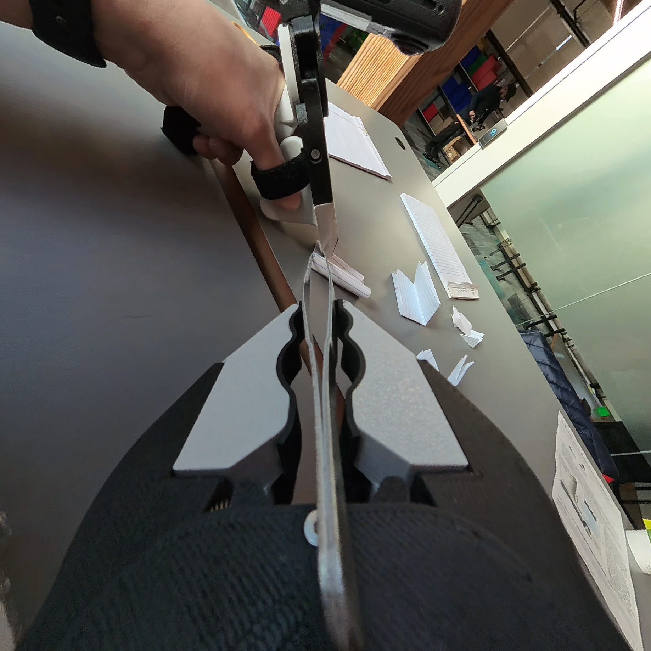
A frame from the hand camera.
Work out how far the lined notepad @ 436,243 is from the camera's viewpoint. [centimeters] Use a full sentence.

The camera sees the lined notepad @ 436,243 at a depth of 50.2 cm.

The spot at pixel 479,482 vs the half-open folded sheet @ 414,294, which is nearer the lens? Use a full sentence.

Comparing the spot at pixel 479,482 and the half-open folded sheet @ 414,294, the smaller distance from the camera belongs to the spot at pixel 479,482.

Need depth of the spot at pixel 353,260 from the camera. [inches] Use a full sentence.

From the viewpoint of this photo, the spot at pixel 353,260 is 12.3 in away.

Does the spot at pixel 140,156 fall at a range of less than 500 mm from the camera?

yep

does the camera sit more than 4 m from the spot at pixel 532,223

nope

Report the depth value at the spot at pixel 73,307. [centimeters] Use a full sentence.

Measured from the camera, the spot at pixel 73,307 is 13.4 cm away.

